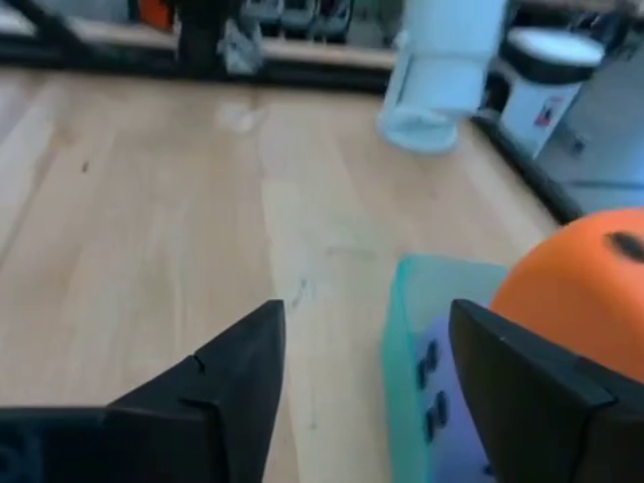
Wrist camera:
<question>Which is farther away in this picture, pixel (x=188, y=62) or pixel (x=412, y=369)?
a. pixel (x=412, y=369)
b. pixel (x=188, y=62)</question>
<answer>b. pixel (x=188, y=62)</answer>
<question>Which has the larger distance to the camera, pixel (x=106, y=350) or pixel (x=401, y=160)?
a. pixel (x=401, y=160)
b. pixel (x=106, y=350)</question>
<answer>a. pixel (x=401, y=160)</answer>
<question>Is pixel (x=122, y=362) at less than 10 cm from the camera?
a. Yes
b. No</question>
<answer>b. No</answer>
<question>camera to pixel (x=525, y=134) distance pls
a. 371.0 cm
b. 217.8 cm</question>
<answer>b. 217.8 cm</answer>
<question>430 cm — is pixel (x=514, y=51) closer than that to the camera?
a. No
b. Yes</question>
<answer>b. Yes</answer>
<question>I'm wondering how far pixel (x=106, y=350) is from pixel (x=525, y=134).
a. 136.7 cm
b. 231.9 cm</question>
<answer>b. 231.9 cm</answer>
